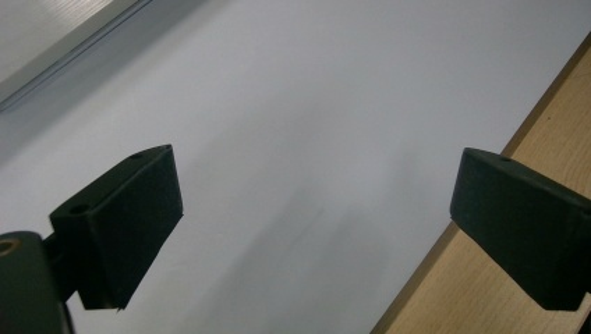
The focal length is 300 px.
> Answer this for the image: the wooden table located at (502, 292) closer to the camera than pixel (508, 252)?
no
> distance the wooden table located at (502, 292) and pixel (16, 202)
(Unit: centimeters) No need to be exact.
The distance is about 24 centimeters.
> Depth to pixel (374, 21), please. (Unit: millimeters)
Somewhere near 183 millimeters.
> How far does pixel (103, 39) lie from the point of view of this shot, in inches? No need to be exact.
Estimated at 8 inches.
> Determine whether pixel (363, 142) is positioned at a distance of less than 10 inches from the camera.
yes
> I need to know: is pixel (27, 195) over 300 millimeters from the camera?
no
